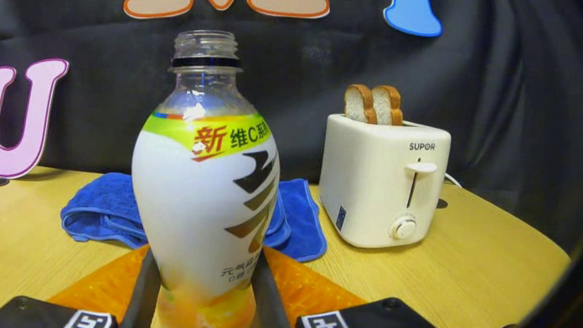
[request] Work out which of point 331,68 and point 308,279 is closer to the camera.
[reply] point 308,279
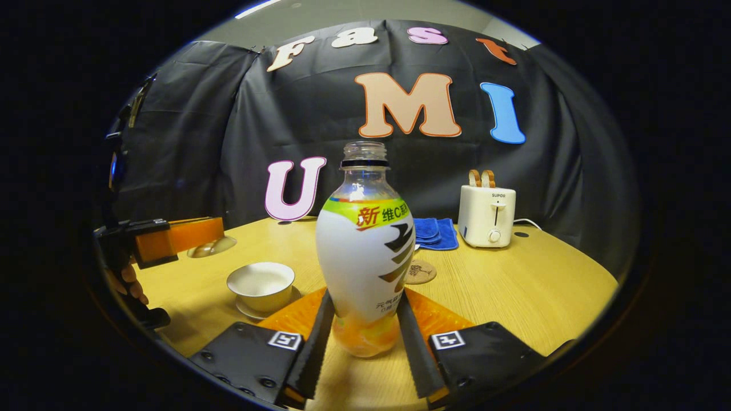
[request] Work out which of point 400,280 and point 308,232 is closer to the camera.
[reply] point 400,280
